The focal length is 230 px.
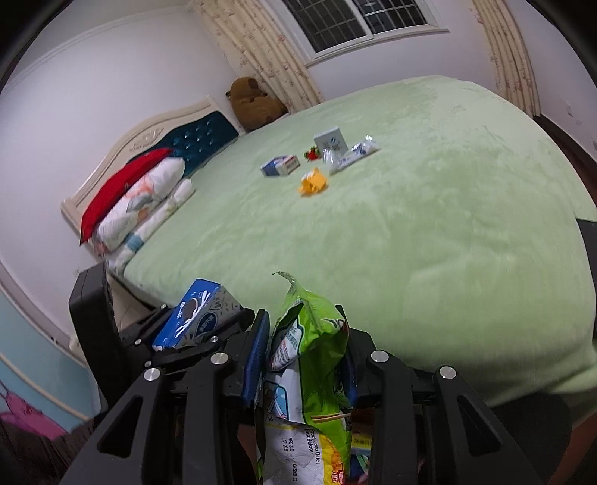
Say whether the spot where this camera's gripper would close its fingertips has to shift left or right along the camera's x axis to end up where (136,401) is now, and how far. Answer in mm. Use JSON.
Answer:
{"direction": "left", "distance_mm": 55}

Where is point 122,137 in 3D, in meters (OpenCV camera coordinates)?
(-1.345, -0.924, 1.165)

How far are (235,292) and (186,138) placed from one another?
1.840 meters

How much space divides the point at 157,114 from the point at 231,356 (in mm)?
2126

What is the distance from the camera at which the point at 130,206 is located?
2.781 feet

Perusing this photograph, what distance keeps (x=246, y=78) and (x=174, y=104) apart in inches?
31.68

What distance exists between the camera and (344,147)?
0.444m

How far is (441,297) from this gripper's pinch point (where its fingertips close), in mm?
112

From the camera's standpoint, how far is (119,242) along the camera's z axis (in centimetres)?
83.9

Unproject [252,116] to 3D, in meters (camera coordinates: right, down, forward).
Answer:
(-0.473, -1.419, 1.923)

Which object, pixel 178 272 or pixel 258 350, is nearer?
pixel 258 350

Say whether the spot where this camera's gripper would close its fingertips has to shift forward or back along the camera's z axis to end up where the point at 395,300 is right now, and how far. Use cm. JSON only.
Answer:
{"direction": "forward", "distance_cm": 4.7}

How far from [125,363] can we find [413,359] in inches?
8.45

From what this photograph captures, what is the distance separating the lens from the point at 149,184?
913 mm

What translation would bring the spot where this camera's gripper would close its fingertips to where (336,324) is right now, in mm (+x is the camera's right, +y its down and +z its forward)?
(12, -14, -52)

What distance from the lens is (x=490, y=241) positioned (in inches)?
6.05

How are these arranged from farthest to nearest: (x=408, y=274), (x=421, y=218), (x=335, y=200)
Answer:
(x=335, y=200)
(x=421, y=218)
(x=408, y=274)

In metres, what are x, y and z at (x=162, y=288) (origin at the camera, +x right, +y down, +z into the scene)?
(-0.328, 0.069, 0.474)

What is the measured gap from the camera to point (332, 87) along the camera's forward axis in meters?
1.759

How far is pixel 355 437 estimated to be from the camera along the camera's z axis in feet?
0.248

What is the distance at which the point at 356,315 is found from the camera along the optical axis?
0.616ft

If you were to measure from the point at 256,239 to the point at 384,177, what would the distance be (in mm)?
222

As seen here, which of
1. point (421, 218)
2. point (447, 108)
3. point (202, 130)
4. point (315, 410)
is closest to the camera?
point (315, 410)

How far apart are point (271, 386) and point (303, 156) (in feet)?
1.967

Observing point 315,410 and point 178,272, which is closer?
point 315,410

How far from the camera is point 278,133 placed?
1.147 metres

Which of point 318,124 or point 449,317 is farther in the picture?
point 318,124
